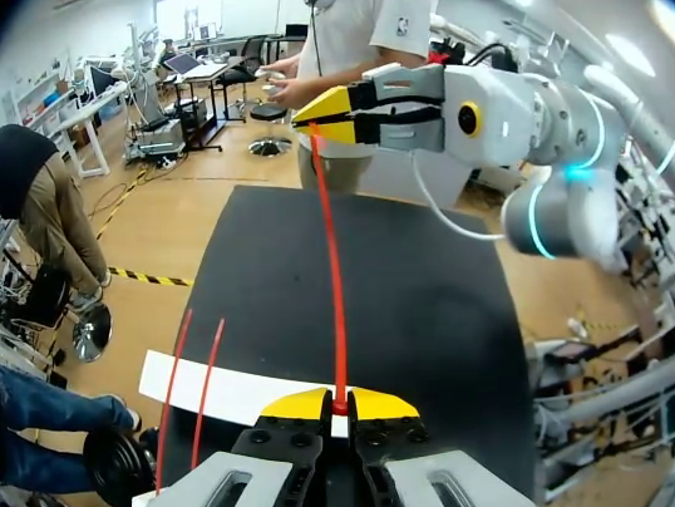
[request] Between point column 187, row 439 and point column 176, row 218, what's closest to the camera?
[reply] point column 187, row 439
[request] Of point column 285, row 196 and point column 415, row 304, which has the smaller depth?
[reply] point column 415, row 304
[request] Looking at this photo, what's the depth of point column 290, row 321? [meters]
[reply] 0.437
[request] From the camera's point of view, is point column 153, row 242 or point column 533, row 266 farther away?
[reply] point column 533, row 266
